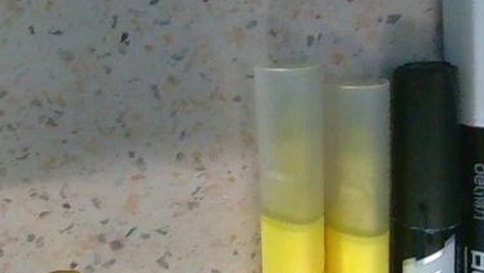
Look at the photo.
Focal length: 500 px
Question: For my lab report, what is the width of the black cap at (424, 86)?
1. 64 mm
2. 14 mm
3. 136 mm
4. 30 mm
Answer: 2

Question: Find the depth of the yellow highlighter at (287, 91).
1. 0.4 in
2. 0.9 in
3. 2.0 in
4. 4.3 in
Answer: 4

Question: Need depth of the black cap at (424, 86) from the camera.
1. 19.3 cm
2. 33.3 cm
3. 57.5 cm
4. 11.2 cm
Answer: 4

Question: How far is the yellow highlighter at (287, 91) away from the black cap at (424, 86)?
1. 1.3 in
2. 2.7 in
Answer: 1

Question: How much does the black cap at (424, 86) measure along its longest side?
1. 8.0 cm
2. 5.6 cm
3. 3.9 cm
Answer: 3

